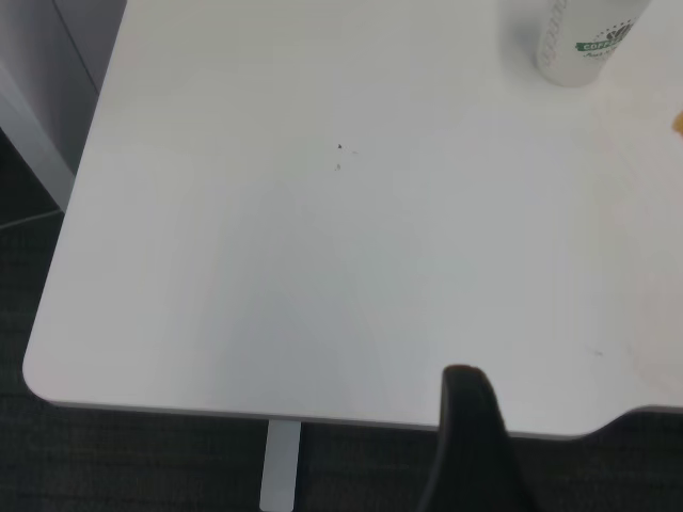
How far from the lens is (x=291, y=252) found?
0.524m

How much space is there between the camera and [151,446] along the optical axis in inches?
50.16

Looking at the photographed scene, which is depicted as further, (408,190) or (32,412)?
(32,412)

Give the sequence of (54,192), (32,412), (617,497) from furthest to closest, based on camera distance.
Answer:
(32,412) → (617,497) → (54,192)

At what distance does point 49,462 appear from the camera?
1.265 m

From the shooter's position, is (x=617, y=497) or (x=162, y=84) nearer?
(x=162, y=84)

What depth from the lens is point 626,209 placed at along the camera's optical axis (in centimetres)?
54.3

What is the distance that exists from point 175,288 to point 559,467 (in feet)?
3.239

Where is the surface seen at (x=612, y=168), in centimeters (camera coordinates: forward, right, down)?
(56.1, 22.4, -8.2)

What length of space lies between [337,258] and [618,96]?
300 millimetres

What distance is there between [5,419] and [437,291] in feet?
3.713

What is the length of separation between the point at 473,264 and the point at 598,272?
3.83 inches

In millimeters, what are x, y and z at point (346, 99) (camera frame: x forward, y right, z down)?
(591, -2, -149)

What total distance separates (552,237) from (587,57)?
0.534 feet

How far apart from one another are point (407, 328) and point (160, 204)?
228mm

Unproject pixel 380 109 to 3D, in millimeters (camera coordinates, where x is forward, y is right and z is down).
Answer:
(587, 28, -139)

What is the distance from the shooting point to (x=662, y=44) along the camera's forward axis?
2.036 ft

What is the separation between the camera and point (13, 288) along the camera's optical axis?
4.758ft

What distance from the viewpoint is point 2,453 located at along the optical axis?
127.7 cm

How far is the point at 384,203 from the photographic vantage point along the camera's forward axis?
0.545 m

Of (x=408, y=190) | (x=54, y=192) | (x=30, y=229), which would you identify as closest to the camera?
(x=408, y=190)

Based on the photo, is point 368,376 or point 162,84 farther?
point 162,84

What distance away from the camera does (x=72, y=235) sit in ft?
1.739
